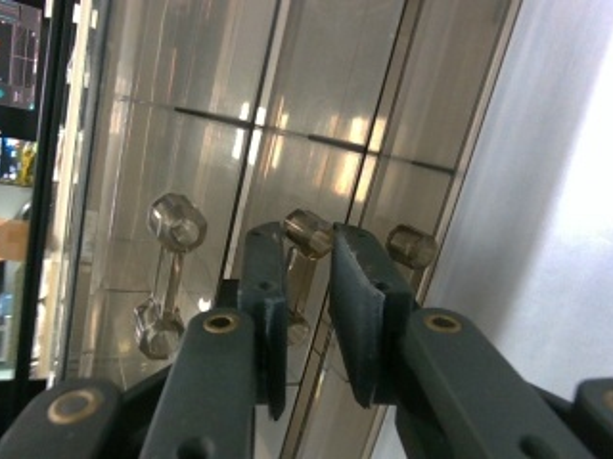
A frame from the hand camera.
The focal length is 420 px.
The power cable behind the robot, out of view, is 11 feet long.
**please estimate depth for the drawer knob at <307, 232>
(Unit: centimeters) Just the number.**
9.2

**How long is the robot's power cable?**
11 feet

**Quick one: depth of the spot at pixel <0, 186>? (Unit: centimeters) Just the number.**
262.3

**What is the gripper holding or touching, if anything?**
Its jaws are around the middle knob, but contact isn't clear

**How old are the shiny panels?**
Can't tell from the photo

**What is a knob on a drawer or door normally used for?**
Pulling it open or closed

**I'm checking: the spot at pixel <405, 65> further than 4.7 centimeters from the camera? Write 1 for yes and 0 for no.**
1

